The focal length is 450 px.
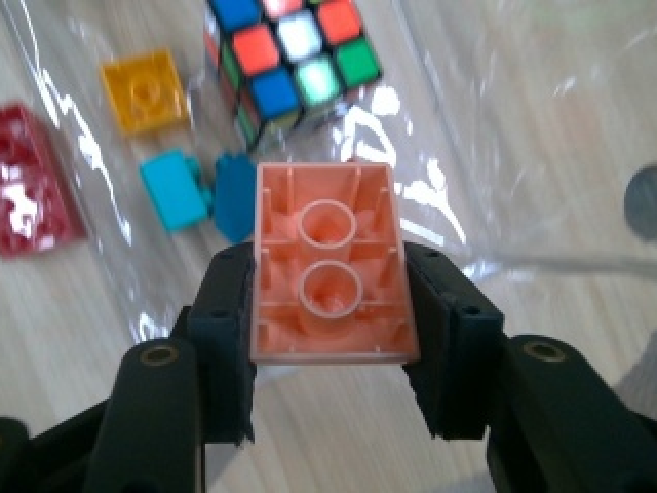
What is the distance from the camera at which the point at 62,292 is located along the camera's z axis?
0.670 ft

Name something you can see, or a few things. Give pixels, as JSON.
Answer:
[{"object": "clear bag", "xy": [512, 124]}]

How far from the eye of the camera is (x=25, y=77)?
20.0 centimetres

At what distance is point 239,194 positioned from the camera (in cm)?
19.5

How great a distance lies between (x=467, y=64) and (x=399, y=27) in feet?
0.144

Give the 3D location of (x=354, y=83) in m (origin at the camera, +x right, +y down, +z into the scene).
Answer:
(0.010, -0.066, 0.182)

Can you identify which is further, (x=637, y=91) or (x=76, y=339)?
(x=637, y=91)

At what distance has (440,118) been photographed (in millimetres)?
253

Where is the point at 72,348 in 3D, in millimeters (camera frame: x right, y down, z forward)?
(-124, 49, 206)

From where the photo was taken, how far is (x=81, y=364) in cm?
20.7

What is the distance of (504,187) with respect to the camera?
10.38 inches

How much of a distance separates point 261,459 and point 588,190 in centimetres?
24.1

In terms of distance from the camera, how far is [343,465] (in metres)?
0.240

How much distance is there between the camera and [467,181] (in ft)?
0.845

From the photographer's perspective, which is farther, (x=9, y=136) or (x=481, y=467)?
(x=481, y=467)

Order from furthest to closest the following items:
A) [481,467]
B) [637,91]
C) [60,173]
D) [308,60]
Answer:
[637,91], [481,467], [60,173], [308,60]

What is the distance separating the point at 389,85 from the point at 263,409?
0.606 ft

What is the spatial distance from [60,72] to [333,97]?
13.5 cm
